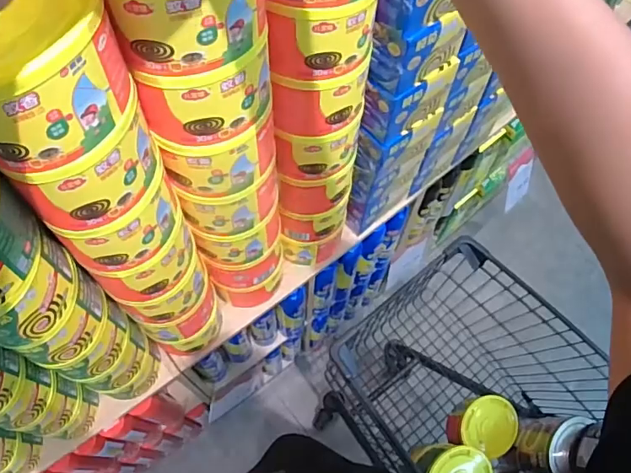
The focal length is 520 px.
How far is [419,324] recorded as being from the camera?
1.16m

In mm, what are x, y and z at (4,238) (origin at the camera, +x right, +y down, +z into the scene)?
(-257, 1, 375)

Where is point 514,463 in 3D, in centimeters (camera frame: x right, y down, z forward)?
(45.3, 49.1, 100.8)

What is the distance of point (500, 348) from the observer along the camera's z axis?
107.3 centimetres

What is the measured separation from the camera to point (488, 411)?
1015 mm

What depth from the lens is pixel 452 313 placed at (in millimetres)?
1129

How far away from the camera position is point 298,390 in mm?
1540

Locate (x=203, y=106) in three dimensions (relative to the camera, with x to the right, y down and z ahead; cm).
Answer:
(-9.6, -11.4, 43.6)

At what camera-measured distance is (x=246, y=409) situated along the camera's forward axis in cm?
147.5

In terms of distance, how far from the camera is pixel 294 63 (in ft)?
1.64

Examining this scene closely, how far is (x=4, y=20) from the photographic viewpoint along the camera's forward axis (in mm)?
291

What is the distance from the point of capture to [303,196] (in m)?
0.76
